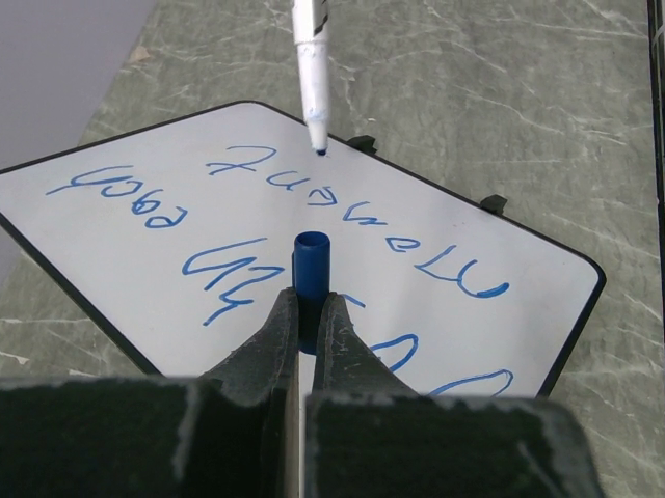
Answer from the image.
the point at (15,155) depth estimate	56.3 centimeters
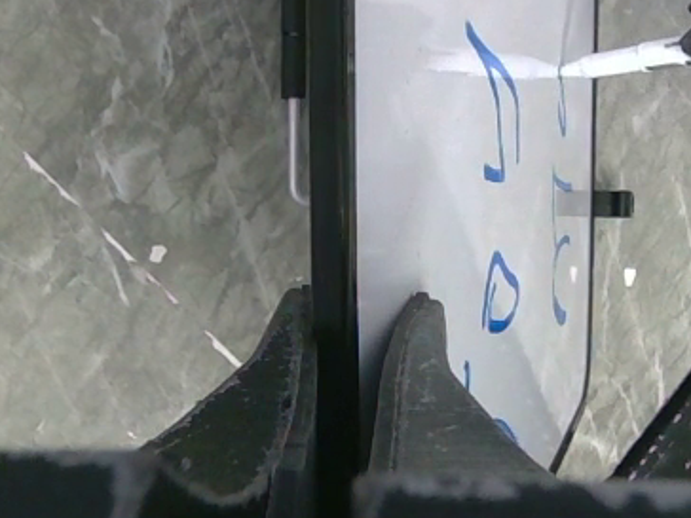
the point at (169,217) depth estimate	33.0 centimeters
